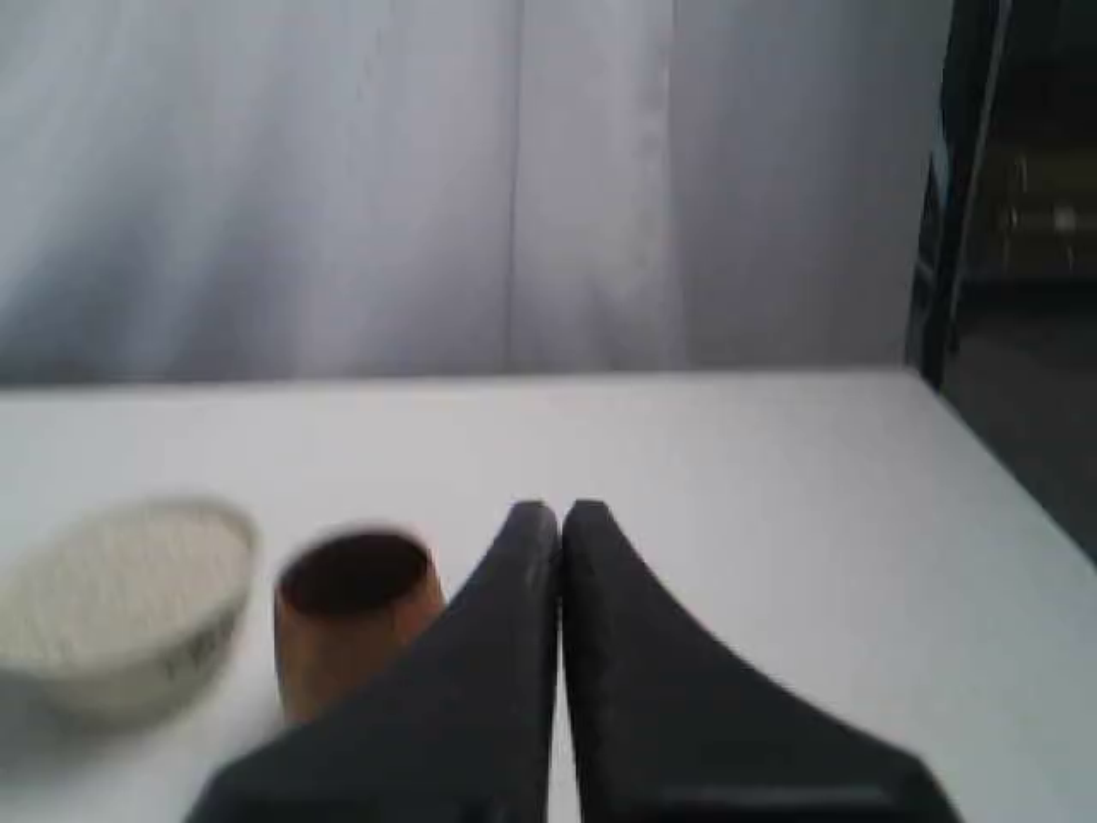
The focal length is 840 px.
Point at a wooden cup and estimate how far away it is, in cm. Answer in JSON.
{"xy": [360, 595], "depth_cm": 39.4}
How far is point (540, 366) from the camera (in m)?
0.88
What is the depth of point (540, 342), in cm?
87.0
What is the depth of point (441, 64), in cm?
78.1
